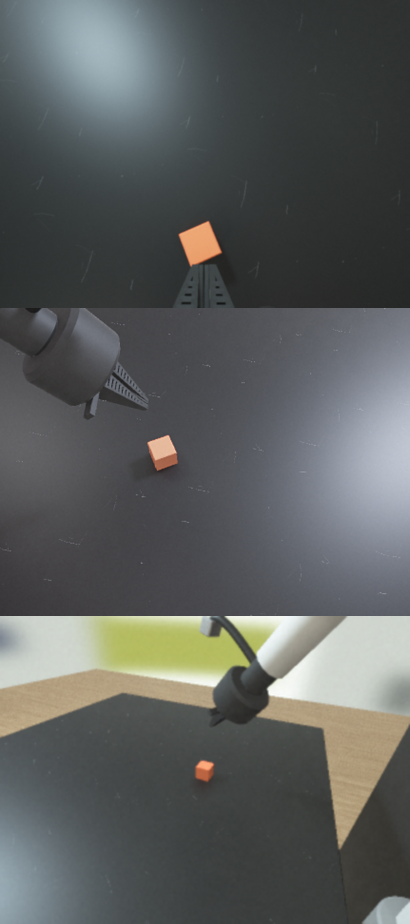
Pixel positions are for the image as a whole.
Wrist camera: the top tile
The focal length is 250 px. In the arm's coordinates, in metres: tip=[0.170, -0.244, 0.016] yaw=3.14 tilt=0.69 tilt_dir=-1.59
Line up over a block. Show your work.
Block: pixel (200, 244)
Going straight down, the gripper lands at: (202, 252)
Offset right in the image: about -0.002 m
Offset up in the image: about 0.008 m
Image right, in the arm's axes = (cos(yaw), sin(yaw)) = (cos(3.14), sin(3.14)) = (-1.000, 0.002)
Image up, in the arm's axes = (-sin(yaw), cos(yaw)) = (-0.002, -1.000)
Move = offset right * image right + offset up * image up = -0.002 * (-1.000, 0.002) + 0.008 * (-0.002, -1.000) = (0.002, -0.008) m
Goal = tip + move = (0.170, -0.244) + (0.002, -0.008) = (0.172, -0.252) m
Length of the move = sqrt(0.002^2 + (-0.008)^2) = 0.008 m
Already lined up (within 0.02 m)? 0.008 < 0.02, so yes
